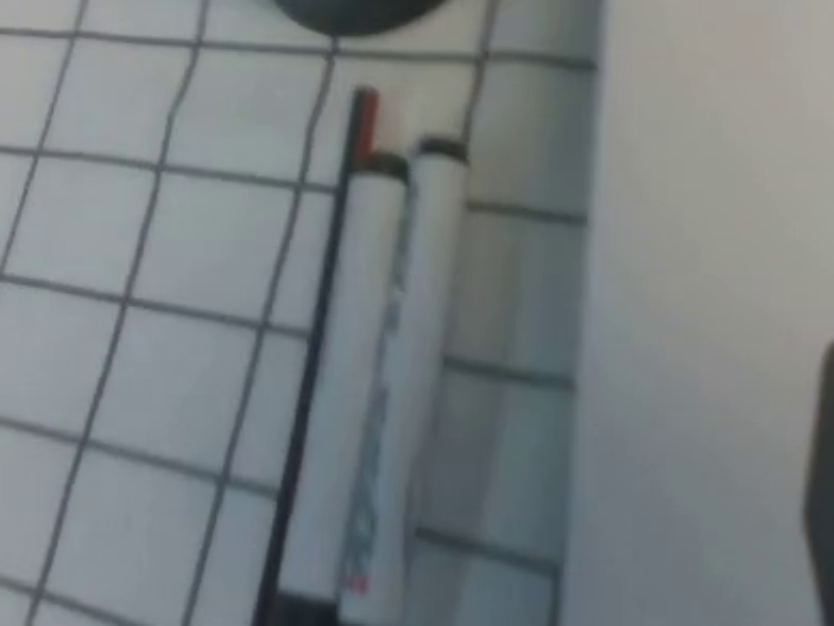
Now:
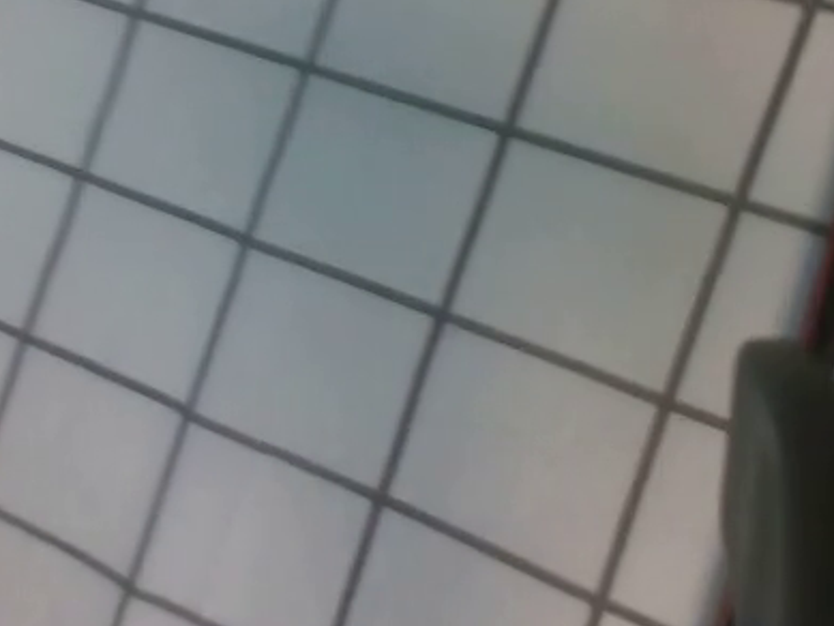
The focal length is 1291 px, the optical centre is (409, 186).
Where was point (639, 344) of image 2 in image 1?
[201, 435]
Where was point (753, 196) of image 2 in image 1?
[271, 320]
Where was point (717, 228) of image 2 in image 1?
[251, 346]
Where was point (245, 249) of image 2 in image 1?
out of view
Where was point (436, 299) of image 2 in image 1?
[80, 432]
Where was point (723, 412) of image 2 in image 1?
[255, 473]
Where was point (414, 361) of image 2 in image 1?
[58, 481]
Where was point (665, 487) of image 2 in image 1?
[221, 537]
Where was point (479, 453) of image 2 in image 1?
[100, 541]
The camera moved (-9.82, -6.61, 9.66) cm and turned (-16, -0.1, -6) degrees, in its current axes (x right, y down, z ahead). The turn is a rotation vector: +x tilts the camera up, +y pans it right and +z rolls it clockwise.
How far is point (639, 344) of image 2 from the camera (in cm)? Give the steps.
Same point in image 1: (201, 435)
Lens distortion: small
Corrected for the turn = (201, 435) rotated by (16, 0.1, 6) degrees = (200, 49)
Parallax in x = 200 - 639 = -439 px
Pixels from centre = 200 - 409 = -209 px
Depth = (focal length · move right - pixels from centre · move ahead) / parallax = (1291 · (-9.82) - (-209) · 9.66) / (-439) = (-12677.62 - (-2018.94)) / (-439) = -10658.68 / (-439) = 24.3 cm
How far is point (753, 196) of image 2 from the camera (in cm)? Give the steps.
Same point in image 1: (271, 320)
Lens distortion: small
Corrected for the turn = (271, 320) rotated by (16, 0.1, 6) degrees = (277, -58)
Parallax in x = 277 - 753 = -476 px
Pixels from centre = 277 - 409 = -132 px
Depth = (focal length · move right - pixels from centre · move ahead) / parallax = (1291 · (-9.82) - (-132) · 9.66) / (-476) = (-12677.62 - (-1275.12)) / (-476) = -11402.5 / (-476) = 24.0 cm
